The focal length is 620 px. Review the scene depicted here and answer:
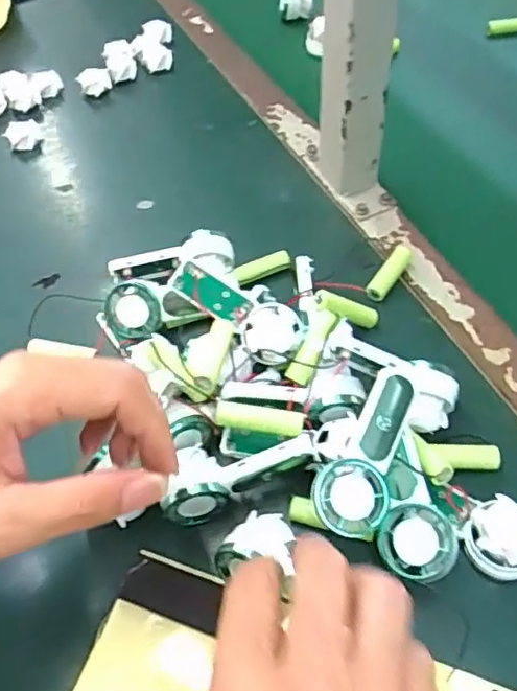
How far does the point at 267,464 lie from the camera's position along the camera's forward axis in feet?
1.193

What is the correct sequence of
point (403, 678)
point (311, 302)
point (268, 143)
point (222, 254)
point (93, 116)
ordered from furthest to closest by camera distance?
point (93, 116) → point (268, 143) → point (222, 254) → point (311, 302) → point (403, 678)

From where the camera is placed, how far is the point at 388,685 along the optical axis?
219mm

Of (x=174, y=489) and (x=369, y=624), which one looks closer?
(x=369, y=624)

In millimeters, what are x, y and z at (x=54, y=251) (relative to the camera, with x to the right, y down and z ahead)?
(-181, -84, 550)

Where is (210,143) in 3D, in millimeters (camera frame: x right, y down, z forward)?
(-48, -203, 617)

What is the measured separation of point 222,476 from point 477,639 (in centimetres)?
16.3

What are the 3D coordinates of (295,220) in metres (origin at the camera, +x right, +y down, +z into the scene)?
(0.031, -0.107, 0.525)

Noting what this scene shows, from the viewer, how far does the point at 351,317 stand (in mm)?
448

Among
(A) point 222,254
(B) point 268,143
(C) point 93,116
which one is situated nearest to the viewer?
(A) point 222,254

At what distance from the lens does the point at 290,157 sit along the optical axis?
1.924 ft

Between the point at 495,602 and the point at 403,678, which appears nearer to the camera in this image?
the point at 403,678

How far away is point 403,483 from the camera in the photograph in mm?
349

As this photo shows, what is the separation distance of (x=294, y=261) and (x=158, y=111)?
289 millimetres

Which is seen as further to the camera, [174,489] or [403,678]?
[174,489]

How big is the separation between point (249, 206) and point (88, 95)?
0.272m

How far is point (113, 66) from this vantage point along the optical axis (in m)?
0.688

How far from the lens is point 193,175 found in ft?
1.941

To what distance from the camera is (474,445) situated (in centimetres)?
38.9

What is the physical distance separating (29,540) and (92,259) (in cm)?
31.8

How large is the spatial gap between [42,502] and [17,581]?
0.498ft

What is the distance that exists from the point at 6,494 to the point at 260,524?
0.146 meters

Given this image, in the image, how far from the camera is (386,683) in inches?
8.59
